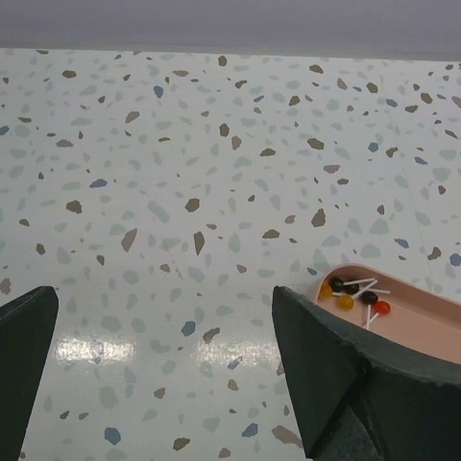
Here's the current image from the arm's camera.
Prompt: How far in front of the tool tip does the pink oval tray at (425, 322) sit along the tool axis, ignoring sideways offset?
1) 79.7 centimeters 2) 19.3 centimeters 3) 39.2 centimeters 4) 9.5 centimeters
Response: 4

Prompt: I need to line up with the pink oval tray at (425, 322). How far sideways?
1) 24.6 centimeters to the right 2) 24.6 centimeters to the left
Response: 1

